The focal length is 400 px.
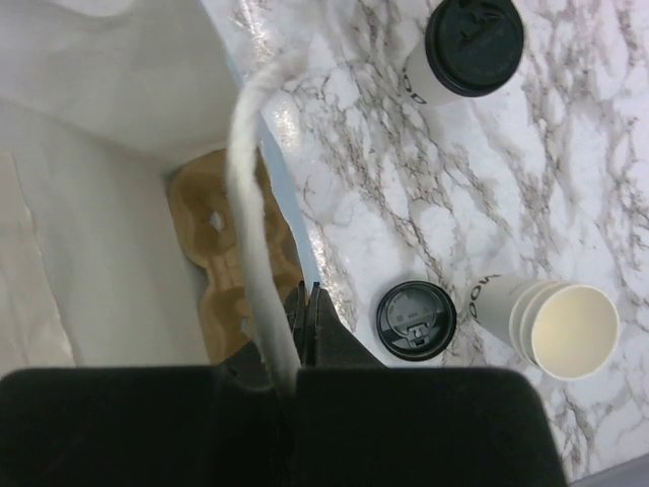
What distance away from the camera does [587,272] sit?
0.512 m

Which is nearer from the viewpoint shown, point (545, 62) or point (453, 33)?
point (453, 33)

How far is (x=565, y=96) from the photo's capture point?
1.584 feet

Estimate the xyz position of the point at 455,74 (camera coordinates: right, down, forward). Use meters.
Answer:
(0.109, -0.145, 0.337)

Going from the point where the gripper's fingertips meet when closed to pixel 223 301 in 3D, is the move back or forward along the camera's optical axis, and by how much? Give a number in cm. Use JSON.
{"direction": "forward", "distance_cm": 14.4}

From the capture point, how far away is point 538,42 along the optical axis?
0.470m

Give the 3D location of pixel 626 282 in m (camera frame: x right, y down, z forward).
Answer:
(0.398, 0.049, 0.523)

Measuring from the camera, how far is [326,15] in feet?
1.397

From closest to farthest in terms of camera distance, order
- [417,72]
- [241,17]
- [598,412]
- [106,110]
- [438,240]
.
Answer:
[106,110], [417,72], [241,17], [438,240], [598,412]

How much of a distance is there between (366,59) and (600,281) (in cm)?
41.1

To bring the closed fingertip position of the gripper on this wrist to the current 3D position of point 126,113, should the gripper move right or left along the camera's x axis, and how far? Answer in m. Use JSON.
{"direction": "left", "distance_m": 0.104}

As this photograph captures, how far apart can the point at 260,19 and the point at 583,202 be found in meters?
0.445

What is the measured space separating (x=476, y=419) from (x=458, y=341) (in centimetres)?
49.3

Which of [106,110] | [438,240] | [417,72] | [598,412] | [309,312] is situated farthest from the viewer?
[598,412]

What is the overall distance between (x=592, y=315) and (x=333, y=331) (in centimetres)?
36.2

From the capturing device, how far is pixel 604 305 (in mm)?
356

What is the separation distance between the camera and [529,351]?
352 millimetres

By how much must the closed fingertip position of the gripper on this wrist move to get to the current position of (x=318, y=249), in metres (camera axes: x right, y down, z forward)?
(-0.003, -0.016, 0.299)

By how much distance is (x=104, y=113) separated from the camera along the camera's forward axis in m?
0.208

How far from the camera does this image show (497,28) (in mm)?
337

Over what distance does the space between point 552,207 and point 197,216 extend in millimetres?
429

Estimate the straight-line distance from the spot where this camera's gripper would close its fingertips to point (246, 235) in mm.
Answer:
95

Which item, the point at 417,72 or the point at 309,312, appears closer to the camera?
the point at 309,312

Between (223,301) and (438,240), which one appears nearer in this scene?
(223,301)

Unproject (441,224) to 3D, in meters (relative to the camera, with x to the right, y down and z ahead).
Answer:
(0.135, -0.025, 0.471)

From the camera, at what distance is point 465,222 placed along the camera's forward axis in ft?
1.562

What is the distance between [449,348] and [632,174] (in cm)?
32.9
